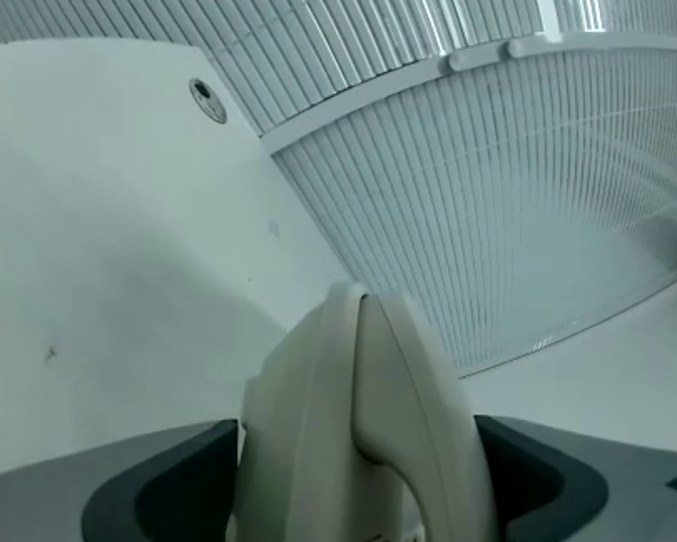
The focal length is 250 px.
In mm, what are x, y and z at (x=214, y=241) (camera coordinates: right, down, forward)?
(-111, -27, 219)

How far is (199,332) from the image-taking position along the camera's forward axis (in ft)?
0.525

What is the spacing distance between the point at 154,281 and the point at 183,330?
0.116 ft

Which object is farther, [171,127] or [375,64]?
[375,64]

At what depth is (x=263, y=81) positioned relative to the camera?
1.185 feet

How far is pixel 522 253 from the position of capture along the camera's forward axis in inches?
24.01

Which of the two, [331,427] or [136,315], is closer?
[331,427]

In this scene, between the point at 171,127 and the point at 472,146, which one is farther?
the point at 472,146

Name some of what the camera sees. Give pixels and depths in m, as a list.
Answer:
- handset (435, 449): 0.050 m

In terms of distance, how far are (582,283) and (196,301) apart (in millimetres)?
1137

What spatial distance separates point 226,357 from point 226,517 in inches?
4.78

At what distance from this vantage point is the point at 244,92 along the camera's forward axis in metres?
0.370

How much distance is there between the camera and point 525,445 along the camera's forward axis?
0.044m

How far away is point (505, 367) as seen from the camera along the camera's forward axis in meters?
0.890

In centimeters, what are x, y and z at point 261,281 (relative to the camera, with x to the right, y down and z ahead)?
(-8.2, 1.1, 26.6)

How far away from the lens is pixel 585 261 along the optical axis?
2.072 ft

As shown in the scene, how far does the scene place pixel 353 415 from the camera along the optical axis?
0.065m

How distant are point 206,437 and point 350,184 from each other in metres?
0.488
